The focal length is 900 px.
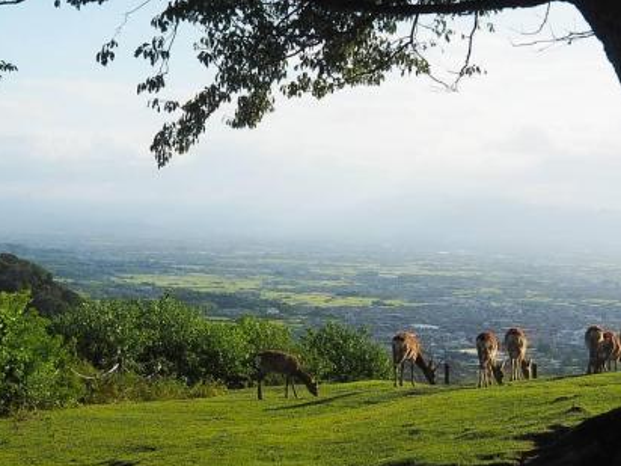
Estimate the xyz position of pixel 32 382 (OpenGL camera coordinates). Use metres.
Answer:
(-6.62, -3.55, -21.61)

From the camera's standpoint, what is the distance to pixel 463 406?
15.8 m

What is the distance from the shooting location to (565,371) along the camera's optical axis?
44055 millimetres

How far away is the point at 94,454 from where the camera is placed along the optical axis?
15.0m

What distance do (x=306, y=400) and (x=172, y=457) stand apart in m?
9.69

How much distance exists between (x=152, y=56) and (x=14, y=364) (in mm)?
11494

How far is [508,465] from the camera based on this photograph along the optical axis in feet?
33.4

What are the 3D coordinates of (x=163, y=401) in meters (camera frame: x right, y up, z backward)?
(-4.06, -4.66, -25.01)

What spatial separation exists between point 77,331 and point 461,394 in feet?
60.1

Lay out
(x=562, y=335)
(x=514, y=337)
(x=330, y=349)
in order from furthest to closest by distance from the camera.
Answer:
(x=562, y=335)
(x=330, y=349)
(x=514, y=337)

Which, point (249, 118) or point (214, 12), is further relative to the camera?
point (249, 118)

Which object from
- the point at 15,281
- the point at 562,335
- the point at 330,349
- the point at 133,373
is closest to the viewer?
the point at 133,373

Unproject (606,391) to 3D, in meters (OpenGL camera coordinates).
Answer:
(5.02, -2.68, -15.22)

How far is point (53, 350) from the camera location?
2303cm

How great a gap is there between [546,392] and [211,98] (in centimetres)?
800

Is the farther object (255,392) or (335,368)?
(335,368)

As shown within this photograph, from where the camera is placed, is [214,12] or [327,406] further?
[327,406]

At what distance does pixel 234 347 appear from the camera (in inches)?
1312

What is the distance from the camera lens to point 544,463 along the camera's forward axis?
9.49 metres

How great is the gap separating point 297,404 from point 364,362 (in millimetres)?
15616

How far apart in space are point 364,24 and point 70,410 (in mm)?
13753

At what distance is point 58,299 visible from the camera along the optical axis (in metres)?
51.8

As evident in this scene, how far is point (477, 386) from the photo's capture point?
22.0 metres
